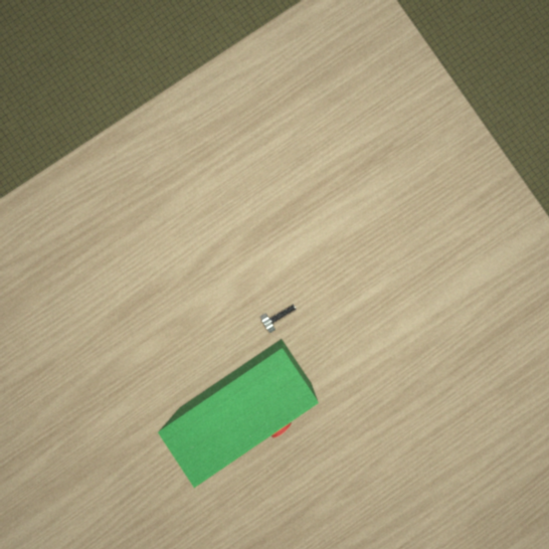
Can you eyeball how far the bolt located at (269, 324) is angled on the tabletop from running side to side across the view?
31°
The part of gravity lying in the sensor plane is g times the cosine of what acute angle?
87°
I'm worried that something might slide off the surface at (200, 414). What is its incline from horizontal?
0°
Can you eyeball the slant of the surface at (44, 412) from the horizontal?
0°
